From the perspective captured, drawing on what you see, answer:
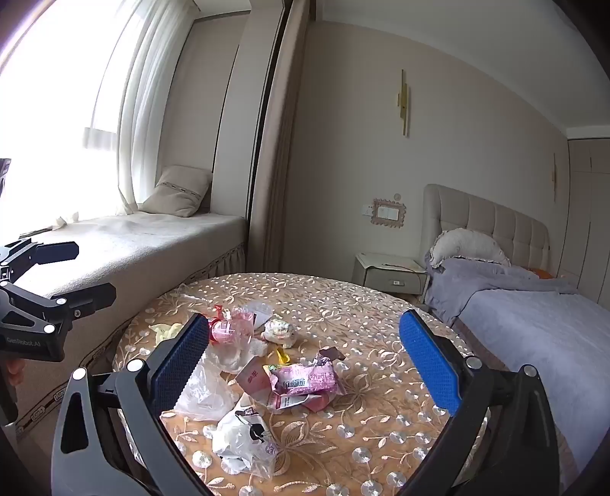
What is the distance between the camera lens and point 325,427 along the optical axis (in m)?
0.247

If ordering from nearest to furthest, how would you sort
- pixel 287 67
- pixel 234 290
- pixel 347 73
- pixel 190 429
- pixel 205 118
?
pixel 190 429 < pixel 234 290 < pixel 287 67 < pixel 205 118 < pixel 347 73

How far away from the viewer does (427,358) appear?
0.080 meters

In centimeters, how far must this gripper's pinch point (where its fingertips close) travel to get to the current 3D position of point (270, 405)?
21.6

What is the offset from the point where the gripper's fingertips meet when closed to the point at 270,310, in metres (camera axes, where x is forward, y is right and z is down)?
(0.425, -0.084, 0.107)

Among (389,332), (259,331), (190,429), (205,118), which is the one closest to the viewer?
(190,429)

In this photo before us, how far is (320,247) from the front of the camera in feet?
5.867

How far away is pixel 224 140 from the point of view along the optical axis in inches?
49.42

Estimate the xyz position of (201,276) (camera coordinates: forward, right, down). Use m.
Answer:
(0.771, -0.365, 0.091)

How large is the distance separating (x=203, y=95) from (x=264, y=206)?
3.062 ft

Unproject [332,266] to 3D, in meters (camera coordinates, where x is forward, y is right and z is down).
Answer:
(1.821, 0.218, 0.126)

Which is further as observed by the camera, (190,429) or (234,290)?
(234,290)

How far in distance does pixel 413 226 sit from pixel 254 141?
4.338 feet

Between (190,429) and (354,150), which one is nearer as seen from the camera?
(190,429)

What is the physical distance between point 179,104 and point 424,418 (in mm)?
1918

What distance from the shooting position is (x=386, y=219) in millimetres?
1724

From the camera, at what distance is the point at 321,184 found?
1682 millimetres

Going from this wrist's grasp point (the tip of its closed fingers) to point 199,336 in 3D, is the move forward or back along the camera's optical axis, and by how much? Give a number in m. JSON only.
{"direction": "back", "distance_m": 0.034}

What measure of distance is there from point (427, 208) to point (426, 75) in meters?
1.229

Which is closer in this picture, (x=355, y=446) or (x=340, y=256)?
(x=355, y=446)

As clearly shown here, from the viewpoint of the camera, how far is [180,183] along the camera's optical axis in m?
1.234

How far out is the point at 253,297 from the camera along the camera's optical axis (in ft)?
1.987

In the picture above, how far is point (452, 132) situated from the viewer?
151.7 centimetres

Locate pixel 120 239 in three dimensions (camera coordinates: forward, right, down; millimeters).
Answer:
(550, -556, -35)

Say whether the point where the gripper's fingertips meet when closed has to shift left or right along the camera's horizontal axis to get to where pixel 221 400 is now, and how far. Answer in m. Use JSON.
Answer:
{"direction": "left", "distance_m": 0.103}

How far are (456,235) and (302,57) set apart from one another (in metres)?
1.749

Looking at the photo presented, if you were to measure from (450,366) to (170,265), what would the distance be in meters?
0.669
